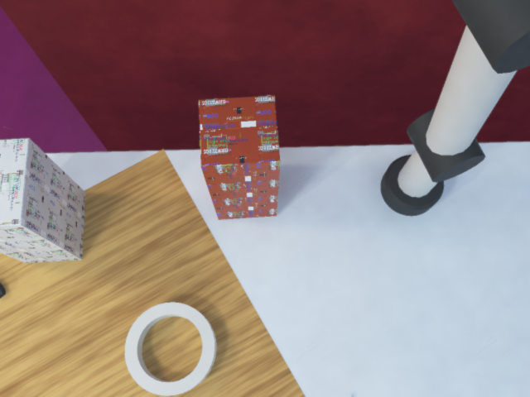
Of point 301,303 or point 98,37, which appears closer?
point 301,303

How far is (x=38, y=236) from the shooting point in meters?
0.534

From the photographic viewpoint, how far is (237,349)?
2.027 feet

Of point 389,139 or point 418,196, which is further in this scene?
point 389,139

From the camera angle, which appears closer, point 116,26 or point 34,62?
point 116,26

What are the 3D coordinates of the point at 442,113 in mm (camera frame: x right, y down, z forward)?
(153, -73, 442)

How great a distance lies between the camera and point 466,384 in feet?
1.986

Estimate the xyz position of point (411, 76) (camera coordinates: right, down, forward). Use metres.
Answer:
(0.288, -0.240, 1.007)

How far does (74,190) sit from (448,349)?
1.628 feet

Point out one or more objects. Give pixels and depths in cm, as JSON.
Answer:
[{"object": "box", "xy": [38, 206], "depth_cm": 53.1}]

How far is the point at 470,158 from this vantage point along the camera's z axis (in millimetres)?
504

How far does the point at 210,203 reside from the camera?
675mm

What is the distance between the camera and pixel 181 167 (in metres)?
0.691

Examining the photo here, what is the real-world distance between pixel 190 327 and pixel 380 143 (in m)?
0.842

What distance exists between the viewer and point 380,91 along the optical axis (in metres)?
1.060

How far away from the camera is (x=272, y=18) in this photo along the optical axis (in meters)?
0.829

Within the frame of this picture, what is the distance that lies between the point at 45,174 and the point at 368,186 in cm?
39.6

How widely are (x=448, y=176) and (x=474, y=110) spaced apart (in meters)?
0.149
